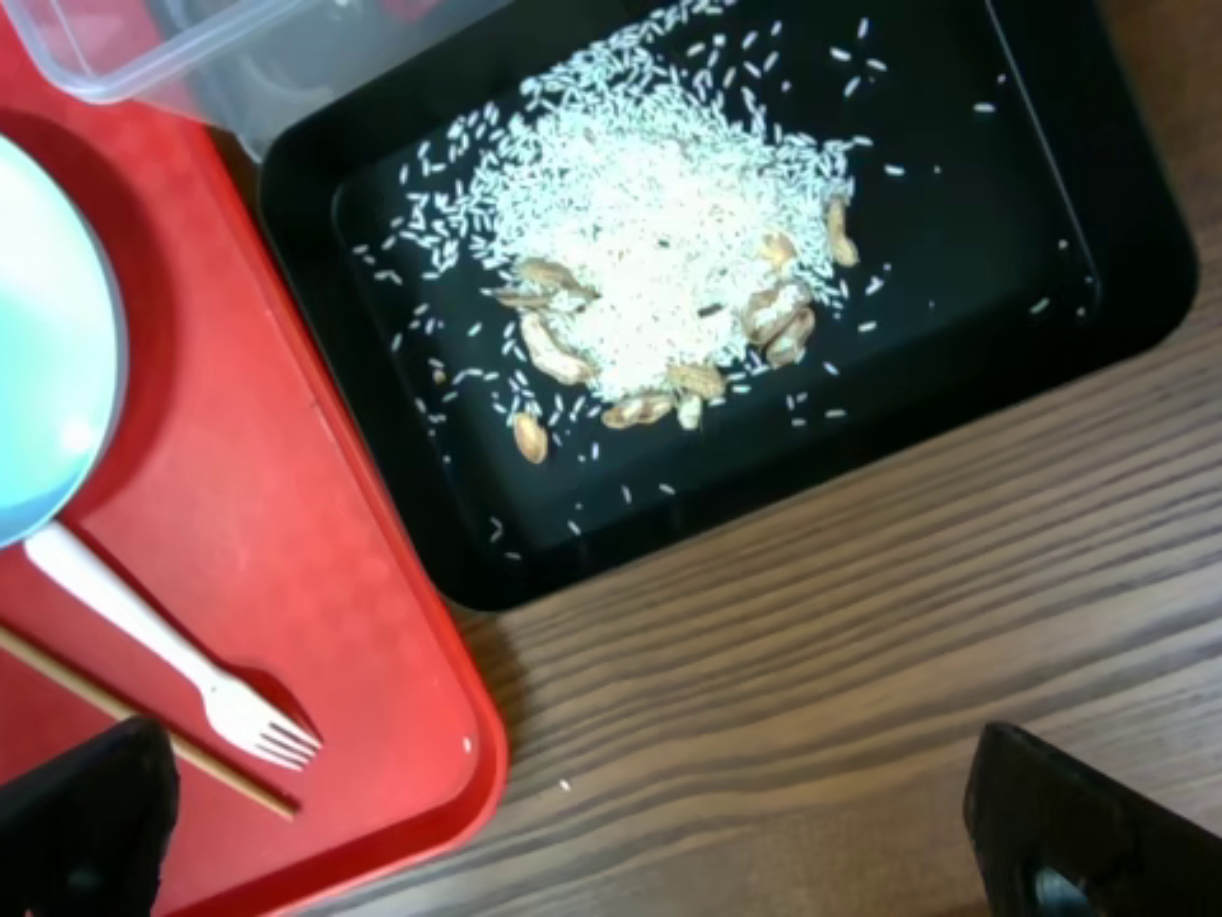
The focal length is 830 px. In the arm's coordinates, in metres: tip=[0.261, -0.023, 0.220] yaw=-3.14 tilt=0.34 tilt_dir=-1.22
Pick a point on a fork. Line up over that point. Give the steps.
Fork: at (248, 722)
Where the gripper would land: (642, 483)
Offset right in the picture ≈ -0.167 m
Offset up in the picture ≈ -0.108 m
Picture right, in the arm's axes = (cos(yaw), sin(yaw)) = (cos(-3.14), sin(-3.14)) = (-1.000, -0.002)
Picture up, in the arm's axes = (-sin(yaw), cos(yaw)) = (0.002, -1.000)
Move = offset right · picture right + offset up · picture up = -0.167 · (-1.000, -0.002) + (-0.108) · (0.002, -1.000) = (0.167, 0.108) m
New position = tip + move = (0.261, -0.023) + (0.167, 0.108) = (0.428, 0.085) m
Length of the move = √(0.167² + 0.108²) = 0.199 m
Lined up to begin with (within 0.02 m)? 0.199 ≥ 0.02, so no
